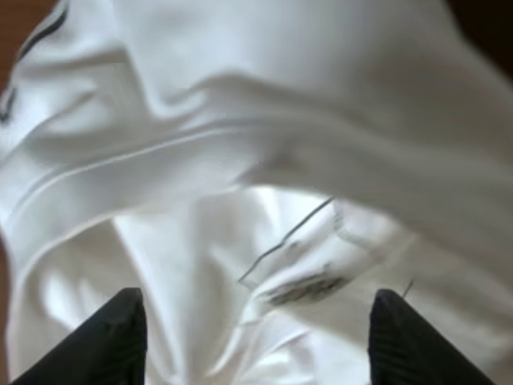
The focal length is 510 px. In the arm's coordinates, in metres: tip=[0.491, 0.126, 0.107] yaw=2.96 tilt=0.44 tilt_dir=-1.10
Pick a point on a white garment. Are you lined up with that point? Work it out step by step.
White garment: pixel (251, 80)
Going straight down, the gripper lands at: (312, 246)
Offset right in the image ≈ -0.016 m
Offset up in the image ≈ 0.048 m
Image right, in the arm's axes = (cos(yaw), sin(yaw)) = (cos(2.96), sin(2.96)) = (-0.984, 0.181)
Image up, in the arm's axes = (-sin(yaw), cos(yaw)) = (-0.181, -0.984)
Move = offset right × image right + offset up × image up = -0.016 × (-0.984, 0.181) + 0.048 × (-0.181, -0.984) = (0.007, -0.050) m
New position = tip + move = (0.491, 0.126) + (0.007, -0.050) = (0.498, 0.076) m
Length of the move = √(0.007² + (-0.050)²) = 0.050 m
Lined up (within 0.02 m)? 0.050 ≥ 0.02, so no
